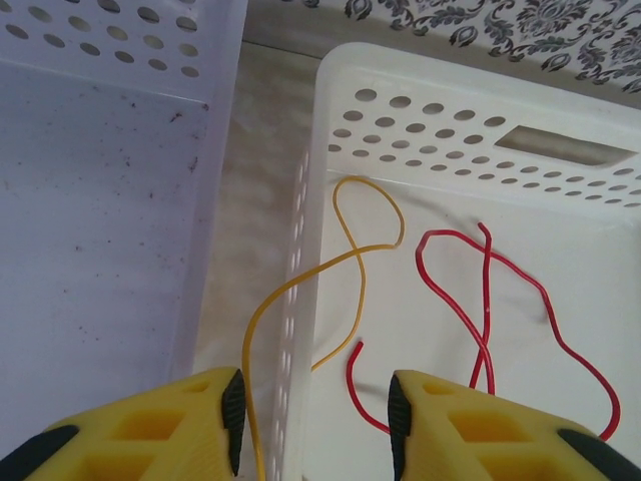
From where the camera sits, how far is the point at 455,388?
79 mm

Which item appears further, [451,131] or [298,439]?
[451,131]

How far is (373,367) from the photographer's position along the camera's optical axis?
0.660ft

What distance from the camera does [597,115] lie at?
163 millimetres

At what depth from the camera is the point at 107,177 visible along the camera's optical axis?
18.6cm

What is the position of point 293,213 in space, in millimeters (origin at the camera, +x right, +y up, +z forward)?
(-10, 15, 202)

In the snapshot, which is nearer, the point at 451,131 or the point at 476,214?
the point at 451,131

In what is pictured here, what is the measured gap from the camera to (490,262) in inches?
8.99

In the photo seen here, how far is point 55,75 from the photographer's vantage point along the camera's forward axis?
0.184 meters

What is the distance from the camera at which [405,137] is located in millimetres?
182

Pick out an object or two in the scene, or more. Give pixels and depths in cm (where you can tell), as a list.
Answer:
- purple basket (100, 200): 18.3 cm
- thin yellow-tan cable (348, 255)
- red cable (487, 311)

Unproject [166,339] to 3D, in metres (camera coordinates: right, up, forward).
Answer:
(-0.067, -0.044, 0.179)

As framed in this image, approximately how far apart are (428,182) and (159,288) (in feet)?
0.494

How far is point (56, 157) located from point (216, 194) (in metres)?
0.112

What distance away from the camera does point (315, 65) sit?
0.750ft

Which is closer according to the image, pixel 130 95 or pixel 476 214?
pixel 130 95

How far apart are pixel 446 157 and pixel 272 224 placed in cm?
9.4

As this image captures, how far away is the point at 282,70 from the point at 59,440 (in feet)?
0.685
